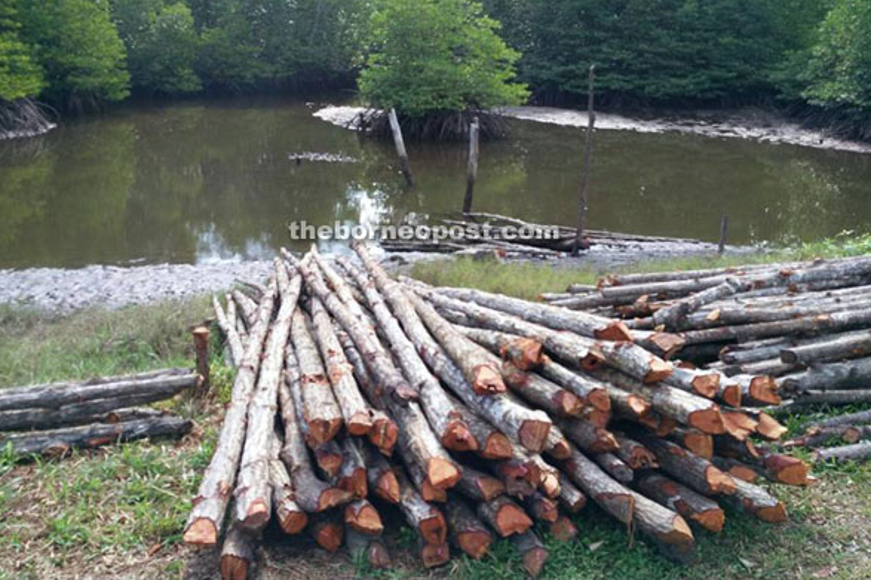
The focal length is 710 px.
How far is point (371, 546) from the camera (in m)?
3.867
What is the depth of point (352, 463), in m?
3.861
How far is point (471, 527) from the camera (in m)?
3.783
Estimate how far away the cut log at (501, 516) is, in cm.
375.8
